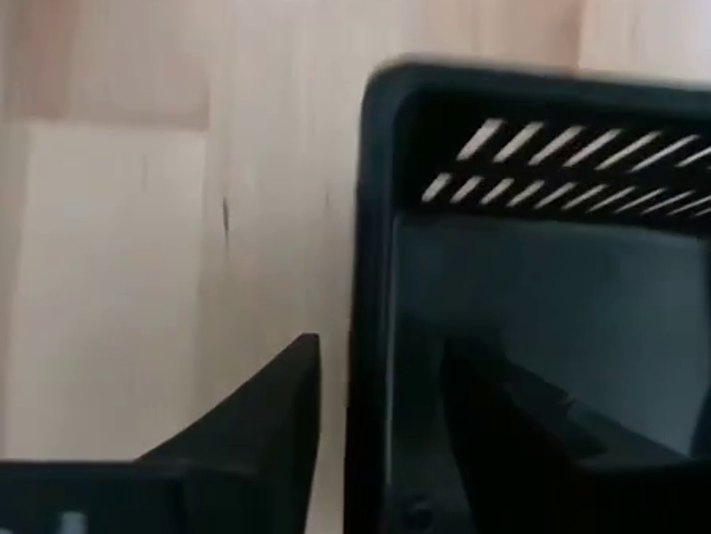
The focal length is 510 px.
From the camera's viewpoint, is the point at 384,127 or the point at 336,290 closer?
the point at 384,127

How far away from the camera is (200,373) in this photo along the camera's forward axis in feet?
0.398

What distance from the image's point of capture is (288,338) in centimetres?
12.5

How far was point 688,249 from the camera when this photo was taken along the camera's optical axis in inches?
5.49

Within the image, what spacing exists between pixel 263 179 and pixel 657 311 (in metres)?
0.109

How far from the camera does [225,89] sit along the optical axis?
0.124 m

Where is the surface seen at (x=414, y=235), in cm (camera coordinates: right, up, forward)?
(1.4, 0.8, 12.6)

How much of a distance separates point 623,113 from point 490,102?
2.1 cm

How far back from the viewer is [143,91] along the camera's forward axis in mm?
121

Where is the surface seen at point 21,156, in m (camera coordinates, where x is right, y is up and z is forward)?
(-0.078, 0.026, 0.116)

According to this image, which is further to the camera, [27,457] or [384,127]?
[27,457]

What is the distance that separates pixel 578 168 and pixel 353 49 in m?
0.064

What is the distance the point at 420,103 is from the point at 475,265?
0.201 ft

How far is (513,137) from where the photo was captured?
87 mm

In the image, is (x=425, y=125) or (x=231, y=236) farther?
(x=231, y=236)

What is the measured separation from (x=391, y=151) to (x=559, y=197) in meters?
0.058

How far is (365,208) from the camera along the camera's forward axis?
73 mm

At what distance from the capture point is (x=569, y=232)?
0.134m

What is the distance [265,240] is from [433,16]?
7.2 centimetres

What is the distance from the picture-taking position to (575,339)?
0.133 metres

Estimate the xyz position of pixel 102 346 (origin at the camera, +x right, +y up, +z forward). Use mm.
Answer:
(-59, -19, 118)
